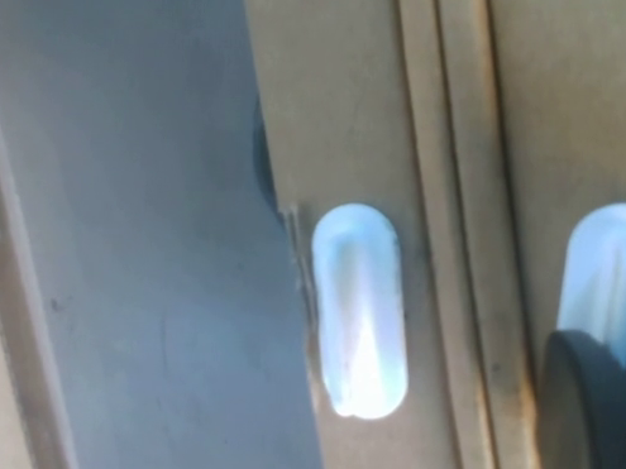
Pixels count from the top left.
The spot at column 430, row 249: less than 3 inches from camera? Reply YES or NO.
NO.

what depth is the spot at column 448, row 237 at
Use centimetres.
13.3 centimetres.

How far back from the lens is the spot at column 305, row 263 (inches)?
5.6 inches.

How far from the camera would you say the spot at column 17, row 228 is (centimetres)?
18.4 centimetres.

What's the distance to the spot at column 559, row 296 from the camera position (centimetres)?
12.5 centimetres.

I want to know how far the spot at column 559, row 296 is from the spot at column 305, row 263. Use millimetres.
45 millimetres.

